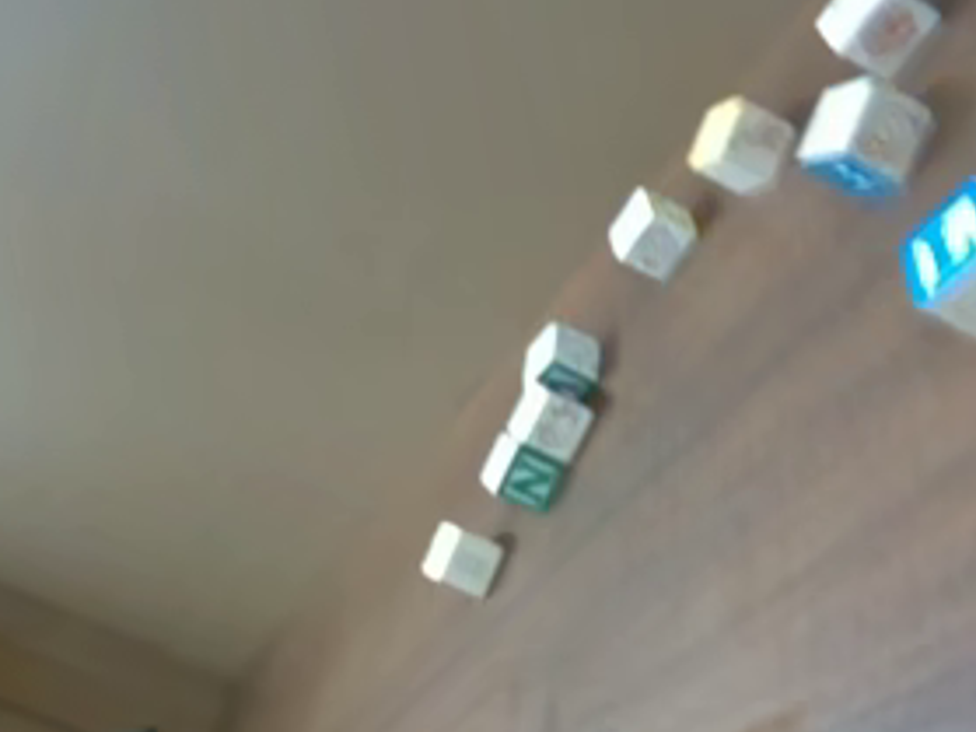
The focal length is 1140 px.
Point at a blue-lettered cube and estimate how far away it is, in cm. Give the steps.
Pixel: (858, 145)
Endpoints: (817, 114), (919, 161)
Span in the image = sqrt((919 - 817)**2 + (161 - 114)**2) = 112 px
True span ~ 4.0 cm
Depth = focal length * true span / span in the image = 1140 * 4.0 / 112 = 40.7 cm
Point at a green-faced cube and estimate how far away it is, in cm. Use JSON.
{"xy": [526, 478], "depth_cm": 58.9}
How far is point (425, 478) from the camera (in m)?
0.827
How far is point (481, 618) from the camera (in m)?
0.611
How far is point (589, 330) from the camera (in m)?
0.645
